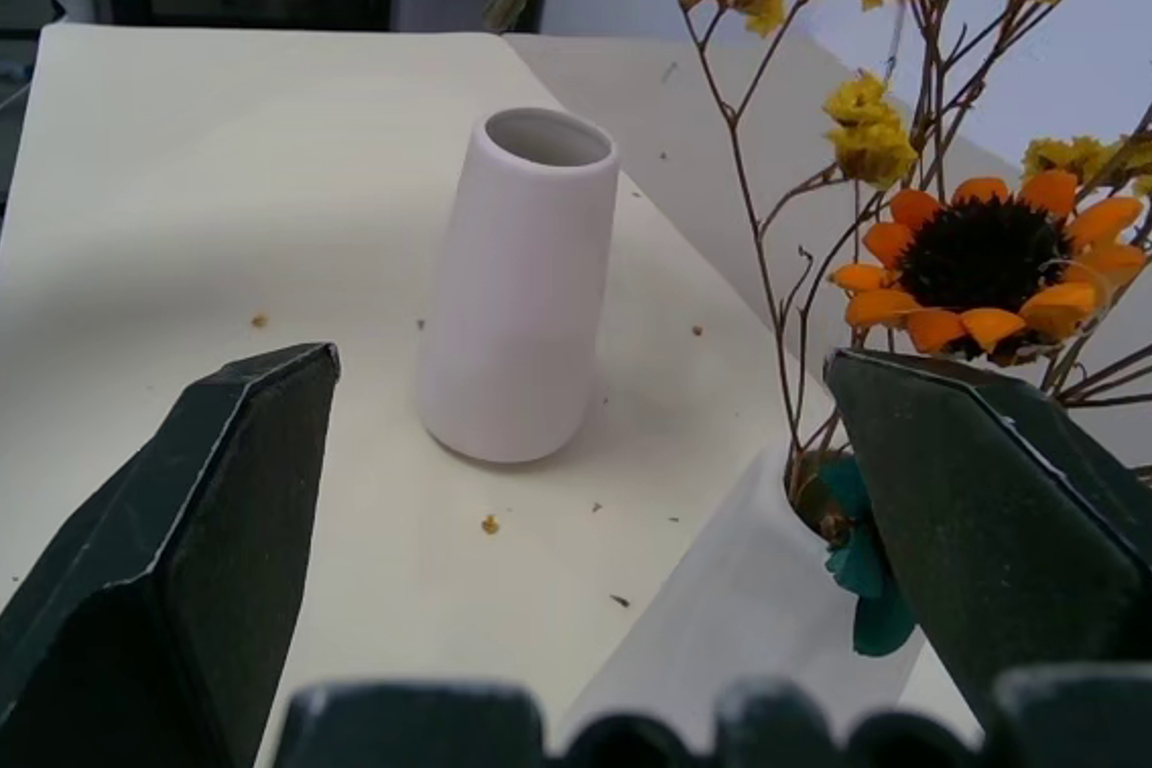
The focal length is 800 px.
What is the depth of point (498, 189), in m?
0.28
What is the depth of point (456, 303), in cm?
31.1
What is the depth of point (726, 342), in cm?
45.1
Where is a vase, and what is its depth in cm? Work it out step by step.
Pixel: (504, 368)
Edge pixels: (496, 462), (537, 111)
Apparent size = sqrt((537 - 496)^2 + (462 - 111)^2) = 353 px
Actual size: about 14.5 cm
Depth = focal length * actual size / apparent size = 800 * 14.5 / 353 = 32.9 cm
